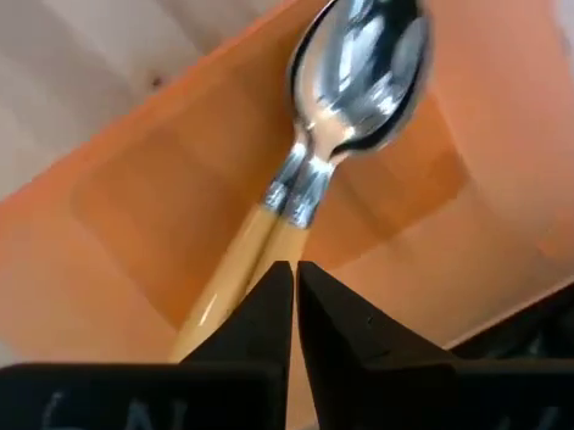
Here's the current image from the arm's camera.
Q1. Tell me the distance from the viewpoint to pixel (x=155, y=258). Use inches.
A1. 7.4 in

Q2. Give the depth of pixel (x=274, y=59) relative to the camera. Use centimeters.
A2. 16.1 cm

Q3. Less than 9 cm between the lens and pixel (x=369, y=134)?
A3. no

